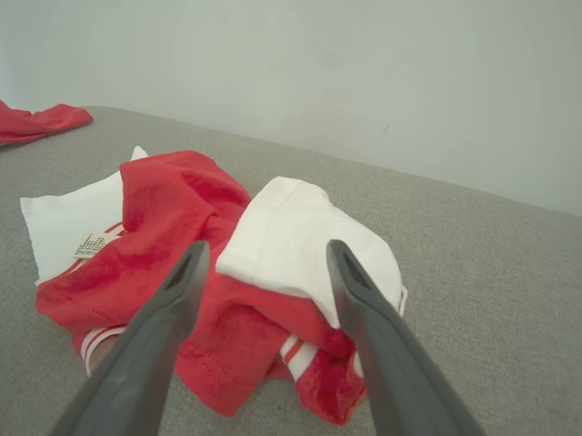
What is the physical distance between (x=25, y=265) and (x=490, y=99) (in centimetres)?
57.1

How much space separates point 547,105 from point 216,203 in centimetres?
46.6

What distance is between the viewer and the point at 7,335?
0.184 metres

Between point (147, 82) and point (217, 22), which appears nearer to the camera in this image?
point (217, 22)

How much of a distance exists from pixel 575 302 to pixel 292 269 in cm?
23.8

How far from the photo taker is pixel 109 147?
374 mm

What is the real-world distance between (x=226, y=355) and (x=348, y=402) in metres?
0.061

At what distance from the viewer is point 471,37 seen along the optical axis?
1.298 ft

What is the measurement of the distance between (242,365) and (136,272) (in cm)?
9.6

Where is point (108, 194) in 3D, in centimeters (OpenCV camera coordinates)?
(-18.1, -2.4, 28.3)

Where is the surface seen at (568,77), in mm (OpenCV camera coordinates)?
(355, -180, 378)

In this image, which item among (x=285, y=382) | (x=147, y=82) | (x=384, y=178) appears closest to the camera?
(x=285, y=382)

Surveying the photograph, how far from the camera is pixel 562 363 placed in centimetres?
19.0

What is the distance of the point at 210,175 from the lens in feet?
0.698

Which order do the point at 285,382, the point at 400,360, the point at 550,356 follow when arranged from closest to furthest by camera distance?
the point at 400,360 < the point at 285,382 < the point at 550,356

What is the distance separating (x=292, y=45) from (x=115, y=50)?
1.388 ft

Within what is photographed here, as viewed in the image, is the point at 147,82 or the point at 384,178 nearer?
the point at 384,178

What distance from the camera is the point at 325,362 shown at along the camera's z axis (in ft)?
0.482

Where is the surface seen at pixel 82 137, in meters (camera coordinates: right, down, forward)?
(-0.292, -0.113, 0.397)

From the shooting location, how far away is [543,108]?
1.335ft

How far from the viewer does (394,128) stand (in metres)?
0.497

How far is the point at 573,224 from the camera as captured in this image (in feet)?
1.064

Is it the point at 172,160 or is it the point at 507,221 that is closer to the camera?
the point at 172,160
